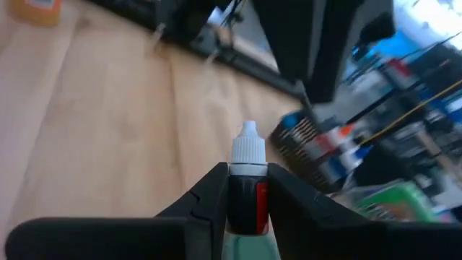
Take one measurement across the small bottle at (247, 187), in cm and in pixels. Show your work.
Real size ~ 4.9 cm
Opposite edges: (247, 121), (247, 235)
Apparent size = 235 - 121 = 114 px
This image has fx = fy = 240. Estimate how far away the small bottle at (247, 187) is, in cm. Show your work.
Depth = focal length * real size / apparent size = 240 * 4.9 / 114 = 10.3 cm
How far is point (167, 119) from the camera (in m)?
0.31
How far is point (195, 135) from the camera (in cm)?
32.2
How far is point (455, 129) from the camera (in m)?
2.23
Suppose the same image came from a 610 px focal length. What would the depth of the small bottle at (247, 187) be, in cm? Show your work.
Depth = focal length * real size / apparent size = 610 * 4.9 / 114 = 26.2 cm
